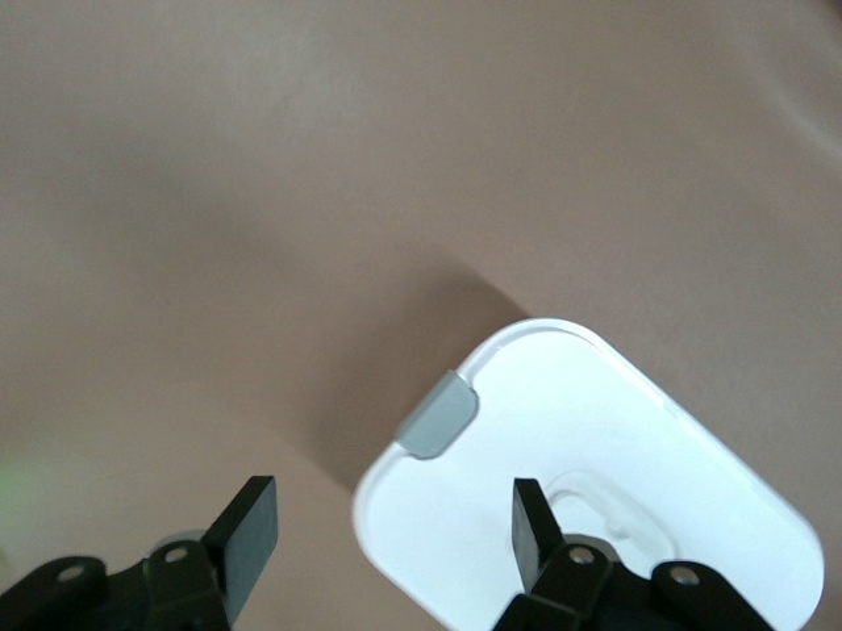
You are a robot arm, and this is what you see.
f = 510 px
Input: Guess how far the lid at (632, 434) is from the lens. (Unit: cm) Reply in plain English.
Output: The estimated depth of the lid at (632, 434) from the camera is 36.7 cm.
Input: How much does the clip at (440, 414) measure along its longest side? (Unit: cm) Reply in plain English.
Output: Measured end to end, the clip at (440, 414) is approximately 6.5 cm.
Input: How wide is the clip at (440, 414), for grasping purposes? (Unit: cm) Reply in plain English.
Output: The clip at (440, 414) measures 3.4 cm across.
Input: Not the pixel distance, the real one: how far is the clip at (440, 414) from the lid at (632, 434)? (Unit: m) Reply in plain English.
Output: As the crow flies, the clip at (440, 414) to the lid at (632, 434) is 0.141 m.
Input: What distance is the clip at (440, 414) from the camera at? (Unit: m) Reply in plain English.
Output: The camera sees the clip at (440, 414) at a depth of 0.354 m.
